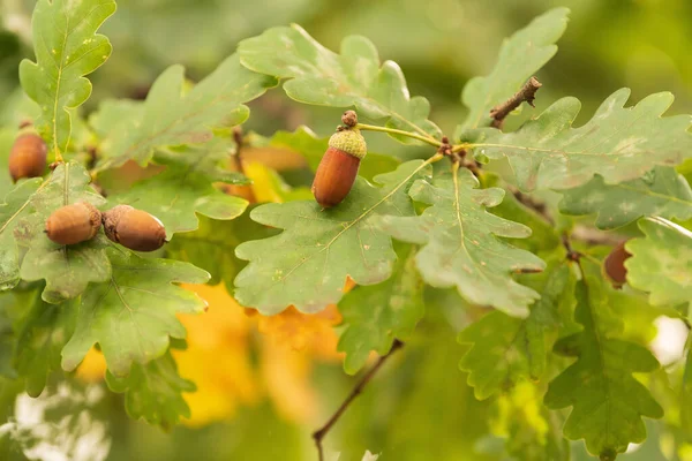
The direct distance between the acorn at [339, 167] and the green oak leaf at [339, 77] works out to five centimetres.
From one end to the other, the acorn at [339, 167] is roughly three centimetres.
